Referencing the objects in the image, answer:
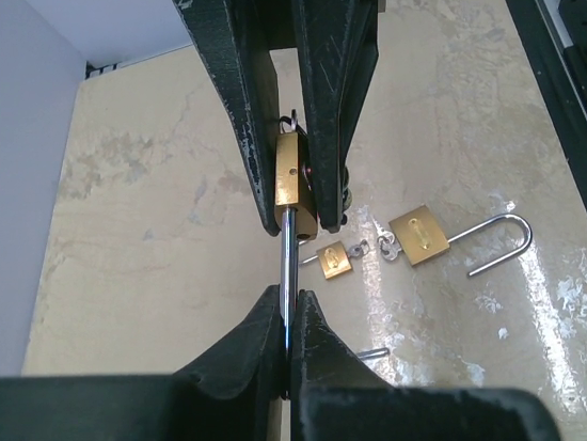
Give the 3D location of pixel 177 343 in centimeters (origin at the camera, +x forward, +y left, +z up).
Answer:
(49.9, 13.8, -14.7)

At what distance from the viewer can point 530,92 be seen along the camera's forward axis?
0.477m

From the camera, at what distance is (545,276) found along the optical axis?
394 millimetres

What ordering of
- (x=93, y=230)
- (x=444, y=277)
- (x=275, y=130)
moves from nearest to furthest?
(x=275, y=130)
(x=444, y=277)
(x=93, y=230)

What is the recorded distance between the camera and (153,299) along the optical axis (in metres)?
0.535

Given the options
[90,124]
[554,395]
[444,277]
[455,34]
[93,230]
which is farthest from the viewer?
[90,124]

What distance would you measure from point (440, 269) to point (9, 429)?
0.438 m

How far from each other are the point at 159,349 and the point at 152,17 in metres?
0.554

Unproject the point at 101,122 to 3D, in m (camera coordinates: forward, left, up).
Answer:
(0.707, 0.317, 0.162)

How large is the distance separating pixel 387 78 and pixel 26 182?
1.780 feet

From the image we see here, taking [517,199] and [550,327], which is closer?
[550,327]

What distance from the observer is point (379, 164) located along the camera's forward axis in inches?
19.87

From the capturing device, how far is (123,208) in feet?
2.014

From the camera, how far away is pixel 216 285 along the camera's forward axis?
0.512 meters

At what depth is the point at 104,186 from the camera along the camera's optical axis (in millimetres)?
645

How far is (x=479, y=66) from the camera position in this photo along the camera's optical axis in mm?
513

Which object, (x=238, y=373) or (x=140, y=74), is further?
(x=140, y=74)

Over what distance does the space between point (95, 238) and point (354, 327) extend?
1.306 feet

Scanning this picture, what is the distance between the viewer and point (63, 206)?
2.155 feet

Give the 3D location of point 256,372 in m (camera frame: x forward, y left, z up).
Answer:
(0.078, 0.007, -0.029)

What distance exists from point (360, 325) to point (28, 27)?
2.303ft

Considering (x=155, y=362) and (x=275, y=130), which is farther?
(x=155, y=362)

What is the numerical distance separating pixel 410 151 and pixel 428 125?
0.134ft
